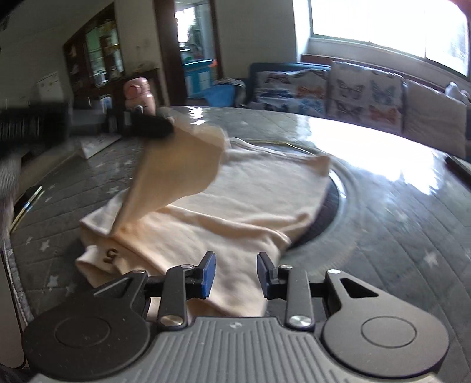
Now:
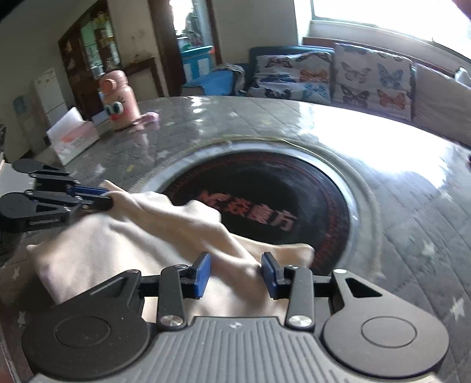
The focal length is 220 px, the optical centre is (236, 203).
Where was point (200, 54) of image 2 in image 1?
[201, 67]
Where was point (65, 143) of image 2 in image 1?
[91, 137]
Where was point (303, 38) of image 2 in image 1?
[301, 55]
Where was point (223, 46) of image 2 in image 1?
[225, 60]
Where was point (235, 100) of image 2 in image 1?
[243, 111]
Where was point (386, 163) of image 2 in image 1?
[369, 162]
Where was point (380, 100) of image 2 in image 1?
[372, 115]
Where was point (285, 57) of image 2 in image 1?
[283, 73]
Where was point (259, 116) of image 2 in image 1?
[266, 125]
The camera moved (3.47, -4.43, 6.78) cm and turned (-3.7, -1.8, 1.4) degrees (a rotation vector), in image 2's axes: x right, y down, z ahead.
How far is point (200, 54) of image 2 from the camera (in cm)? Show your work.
Match in image 1: (201, 67)
Lens distortion: too large to triangulate
Estimated depth ≈ 263.2 cm
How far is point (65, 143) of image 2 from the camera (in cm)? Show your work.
Match in image 1: (91, 137)
Lens distortion: too large to triangulate
Estimated depth ≈ 37.5 cm
